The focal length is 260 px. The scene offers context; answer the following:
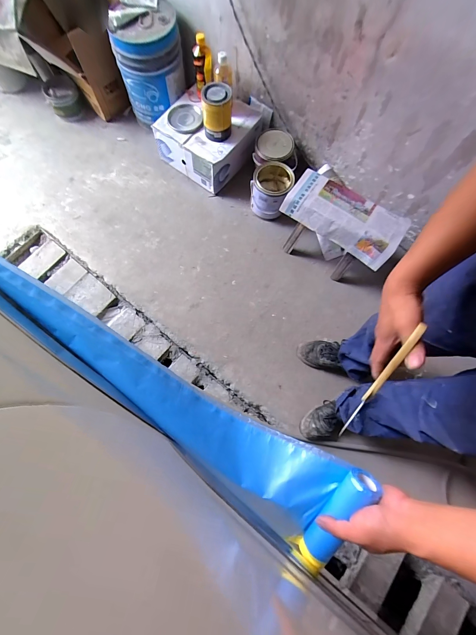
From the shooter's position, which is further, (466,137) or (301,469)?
(466,137)

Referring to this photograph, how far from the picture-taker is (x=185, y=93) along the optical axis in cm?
107.9

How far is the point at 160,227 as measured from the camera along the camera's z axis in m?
1.108

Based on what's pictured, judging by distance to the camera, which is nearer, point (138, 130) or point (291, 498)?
point (291, 498)

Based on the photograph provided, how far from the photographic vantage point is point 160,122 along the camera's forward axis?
105.6 cm

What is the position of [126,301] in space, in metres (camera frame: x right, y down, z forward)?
(-0.446, -0.061, 1.025)

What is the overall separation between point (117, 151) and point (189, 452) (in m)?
1.347

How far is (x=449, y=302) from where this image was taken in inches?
18.70

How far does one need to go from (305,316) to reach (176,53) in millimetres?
1164

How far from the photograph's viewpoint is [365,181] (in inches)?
42.59

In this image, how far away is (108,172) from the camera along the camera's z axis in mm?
1159

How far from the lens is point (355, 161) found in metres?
1.054

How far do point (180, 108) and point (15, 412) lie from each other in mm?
1177

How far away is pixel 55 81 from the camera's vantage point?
116.4 cm

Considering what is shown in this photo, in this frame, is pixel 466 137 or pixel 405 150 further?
pixel 405 150

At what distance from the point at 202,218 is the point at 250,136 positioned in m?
0.363

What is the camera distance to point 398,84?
816mm

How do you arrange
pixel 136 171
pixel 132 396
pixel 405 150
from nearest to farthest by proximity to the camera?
pixel 132 396
pixel 405 150
pixel 136 171

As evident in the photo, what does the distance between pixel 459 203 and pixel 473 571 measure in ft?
1.304

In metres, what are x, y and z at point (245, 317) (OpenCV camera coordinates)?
(0.029, 0.001, 1.028)

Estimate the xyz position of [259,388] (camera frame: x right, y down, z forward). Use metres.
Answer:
(0.077, 0.262, 0.951)

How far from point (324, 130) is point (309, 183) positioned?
0.906ft

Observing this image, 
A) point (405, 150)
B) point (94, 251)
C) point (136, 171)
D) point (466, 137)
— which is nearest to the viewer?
point (466, 137)
